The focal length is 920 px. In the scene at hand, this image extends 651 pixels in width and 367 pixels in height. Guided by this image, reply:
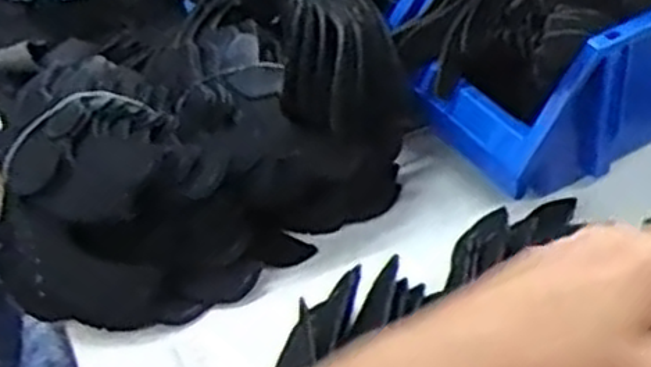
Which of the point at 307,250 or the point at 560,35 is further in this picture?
the point at 307,250

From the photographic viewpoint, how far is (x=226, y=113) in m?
0.627

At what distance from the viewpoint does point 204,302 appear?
23.44 inches

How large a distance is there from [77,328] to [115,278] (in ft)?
0.133

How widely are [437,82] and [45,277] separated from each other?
0.300 meters

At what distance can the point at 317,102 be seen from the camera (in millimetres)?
596

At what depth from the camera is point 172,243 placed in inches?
23.12

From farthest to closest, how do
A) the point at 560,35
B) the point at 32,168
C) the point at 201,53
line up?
1. the point at 201,53
2. the point at 32,168
3. the point at 560,35

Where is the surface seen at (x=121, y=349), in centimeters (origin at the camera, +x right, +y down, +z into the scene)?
(-12.7, 10.4, 58.5)

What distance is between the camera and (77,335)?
1.926ft

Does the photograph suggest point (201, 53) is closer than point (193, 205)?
No

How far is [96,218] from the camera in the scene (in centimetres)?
58.5

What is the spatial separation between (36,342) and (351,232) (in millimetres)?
380

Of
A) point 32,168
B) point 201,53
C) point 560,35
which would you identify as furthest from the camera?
point 201,53

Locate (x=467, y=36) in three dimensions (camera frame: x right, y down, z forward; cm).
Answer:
(9.9, -10.2, 63.7)

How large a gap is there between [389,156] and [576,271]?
36.2 cm

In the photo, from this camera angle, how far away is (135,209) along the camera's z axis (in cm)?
58.6

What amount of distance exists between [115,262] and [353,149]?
0.166 m

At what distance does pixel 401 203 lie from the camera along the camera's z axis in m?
0.656

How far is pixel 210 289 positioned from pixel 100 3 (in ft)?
1.470

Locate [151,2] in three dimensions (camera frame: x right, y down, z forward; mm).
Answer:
(-175, -183, 961)

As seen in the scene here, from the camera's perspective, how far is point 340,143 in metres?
0.597

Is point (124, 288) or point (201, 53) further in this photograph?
point (201, 53)
